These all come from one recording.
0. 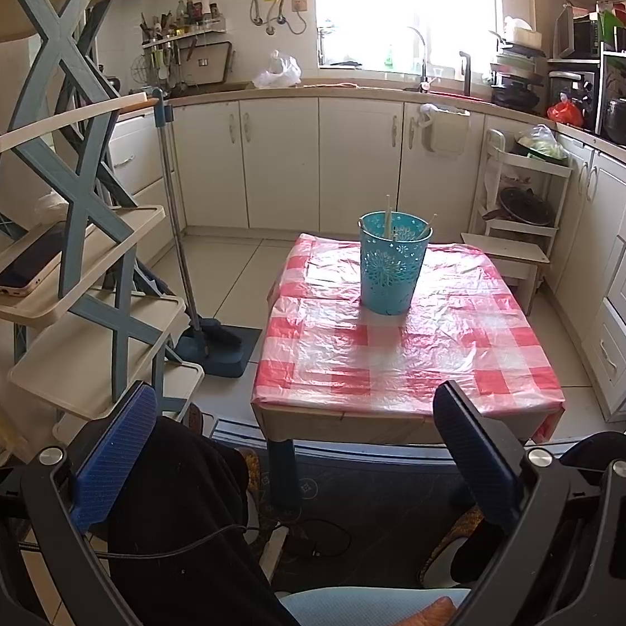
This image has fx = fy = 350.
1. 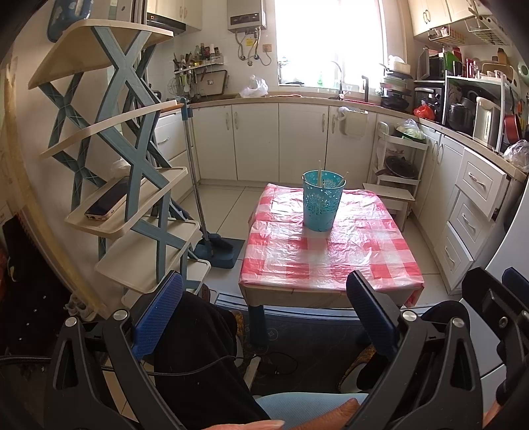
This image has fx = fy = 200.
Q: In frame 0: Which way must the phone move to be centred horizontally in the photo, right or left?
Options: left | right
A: right
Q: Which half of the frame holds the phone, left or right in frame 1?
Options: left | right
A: left
